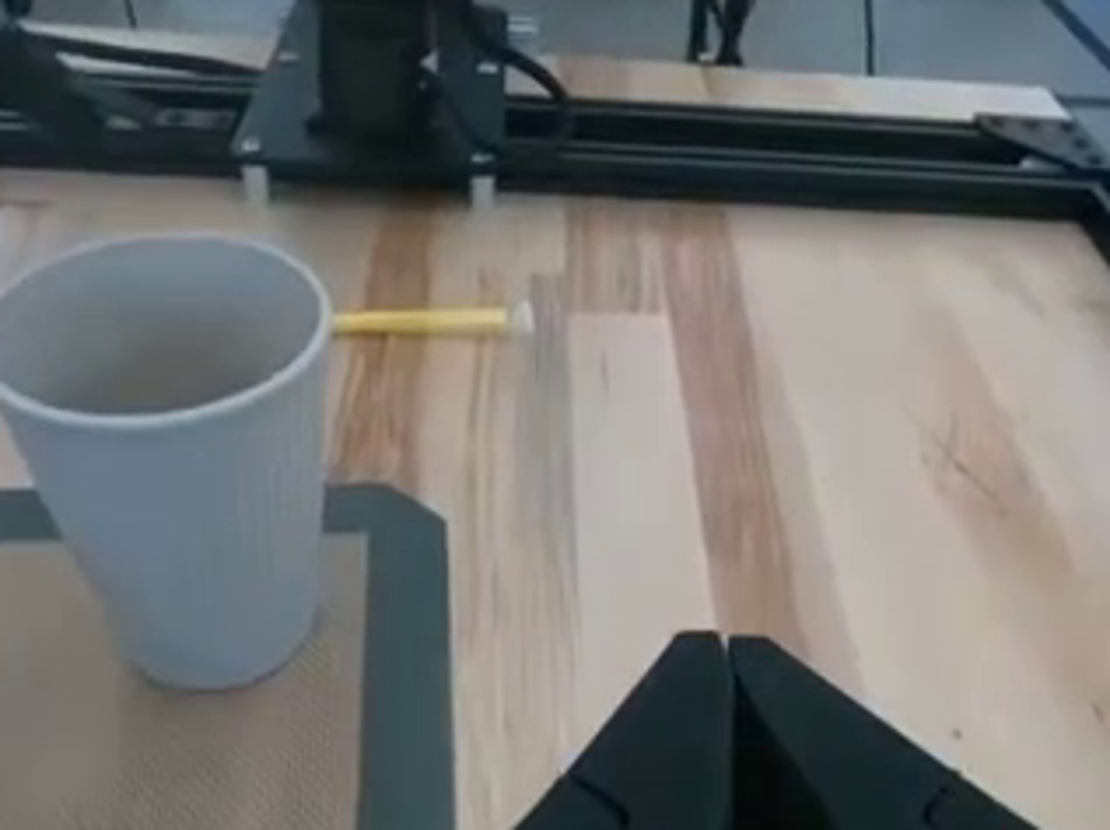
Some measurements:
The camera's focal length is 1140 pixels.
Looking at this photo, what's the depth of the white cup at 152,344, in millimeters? ~300 millimeters
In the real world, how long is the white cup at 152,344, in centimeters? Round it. ~12 centimeters
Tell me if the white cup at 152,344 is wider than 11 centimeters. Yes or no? no
